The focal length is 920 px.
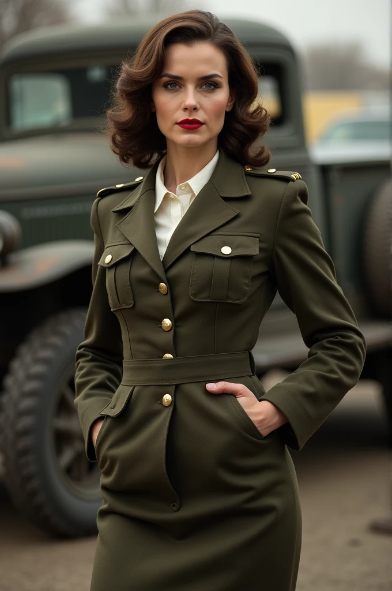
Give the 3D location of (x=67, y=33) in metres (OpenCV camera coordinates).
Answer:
(-0.73, -1.49, 5.24)

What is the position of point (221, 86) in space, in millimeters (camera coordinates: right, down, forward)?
(58, -475, 2094)

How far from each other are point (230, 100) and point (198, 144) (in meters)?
0.17

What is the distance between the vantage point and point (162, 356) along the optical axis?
2.05 meters

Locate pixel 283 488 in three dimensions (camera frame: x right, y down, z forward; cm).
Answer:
(19, 42, 202)

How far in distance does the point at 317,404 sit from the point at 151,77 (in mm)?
832

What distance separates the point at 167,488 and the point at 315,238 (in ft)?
2.13

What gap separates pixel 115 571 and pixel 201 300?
0.61m

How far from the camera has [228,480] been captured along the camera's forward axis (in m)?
1.96

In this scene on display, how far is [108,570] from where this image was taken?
1996 mm

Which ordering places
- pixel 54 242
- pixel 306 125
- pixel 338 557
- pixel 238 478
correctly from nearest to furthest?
pixel 238 478 < pixel 338 557 < pixel 54 242 < pixel 306 125

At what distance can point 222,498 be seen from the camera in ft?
6.47

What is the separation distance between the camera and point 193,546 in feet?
6.48

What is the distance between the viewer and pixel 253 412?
1.98 meters

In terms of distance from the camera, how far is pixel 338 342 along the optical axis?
6.79 feet

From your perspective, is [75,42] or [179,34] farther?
[75,42]

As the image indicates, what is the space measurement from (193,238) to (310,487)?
3.17 m

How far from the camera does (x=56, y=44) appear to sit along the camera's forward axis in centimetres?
528

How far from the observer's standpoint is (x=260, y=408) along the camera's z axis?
199 cm

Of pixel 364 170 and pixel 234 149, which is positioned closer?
pixel 234 149

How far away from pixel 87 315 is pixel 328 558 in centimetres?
198

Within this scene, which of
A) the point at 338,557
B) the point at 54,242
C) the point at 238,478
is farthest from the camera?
the point at 54,242
